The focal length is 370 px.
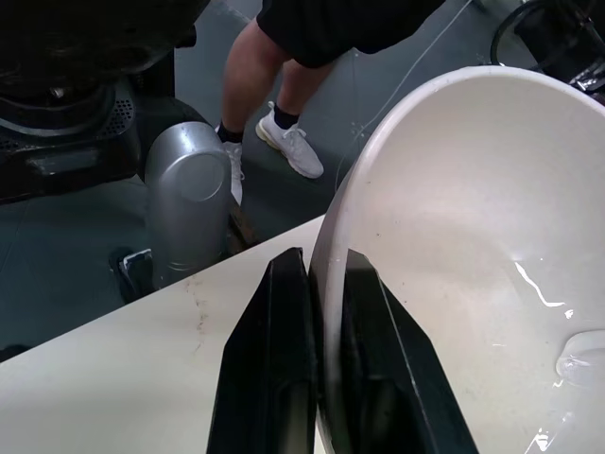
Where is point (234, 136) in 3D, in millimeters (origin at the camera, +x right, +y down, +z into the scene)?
(-174, -251, 1039)

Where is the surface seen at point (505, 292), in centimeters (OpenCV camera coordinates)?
(7.9, 2.5, 14.2)

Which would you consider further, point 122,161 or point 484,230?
point 122,161

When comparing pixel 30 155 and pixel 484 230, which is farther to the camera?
pixel 30 155

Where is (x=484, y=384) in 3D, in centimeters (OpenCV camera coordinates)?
(6.8, 5.7, 13.4)

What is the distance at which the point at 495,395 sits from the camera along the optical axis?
0.133 metres

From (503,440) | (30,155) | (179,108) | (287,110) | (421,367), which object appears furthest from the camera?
(287,110)

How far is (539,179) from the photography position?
127 millimetres

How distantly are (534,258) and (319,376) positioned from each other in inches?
4.48

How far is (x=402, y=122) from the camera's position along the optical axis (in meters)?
0.079

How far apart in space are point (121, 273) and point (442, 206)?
868 millimetres

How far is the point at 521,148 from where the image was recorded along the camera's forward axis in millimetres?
119

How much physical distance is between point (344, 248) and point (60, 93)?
32.7cm

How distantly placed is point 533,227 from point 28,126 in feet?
1.208

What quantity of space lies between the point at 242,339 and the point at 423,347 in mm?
31

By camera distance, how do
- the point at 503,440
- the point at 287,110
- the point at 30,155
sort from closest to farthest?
the point at 503,440
the point at 30,155
the point at 287,110

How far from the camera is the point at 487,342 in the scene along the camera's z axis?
138mm

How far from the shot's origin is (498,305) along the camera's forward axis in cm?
14.1

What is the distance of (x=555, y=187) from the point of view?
127mm

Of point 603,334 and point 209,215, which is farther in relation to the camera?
point 209,215

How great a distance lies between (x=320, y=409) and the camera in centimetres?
6.8

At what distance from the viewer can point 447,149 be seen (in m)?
0.115

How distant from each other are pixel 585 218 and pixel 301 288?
4.61 inches
